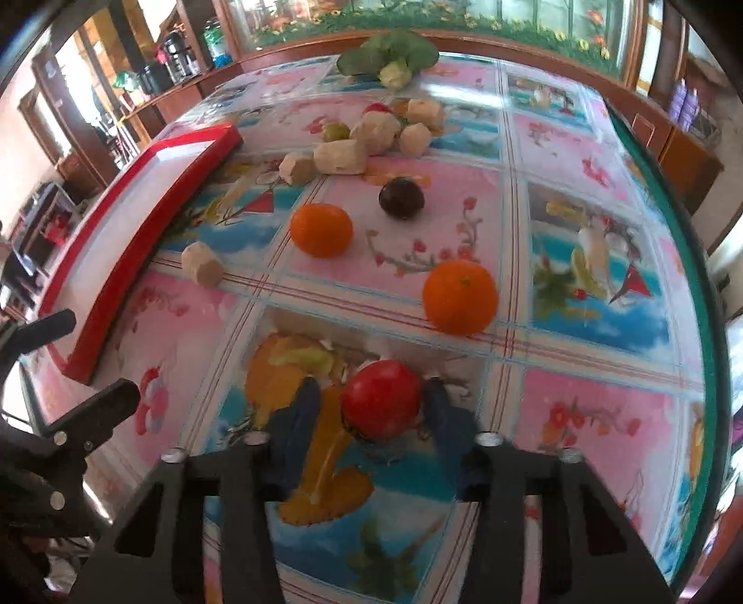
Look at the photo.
(1) What's the camera's distance to the dark plum?
Solution: 16.0 cm
(2) Give me the depth of the green grape.
Solution: 20.5 cm
(3) Can I get the width of the red tomato?
Solution: 3.2 cm
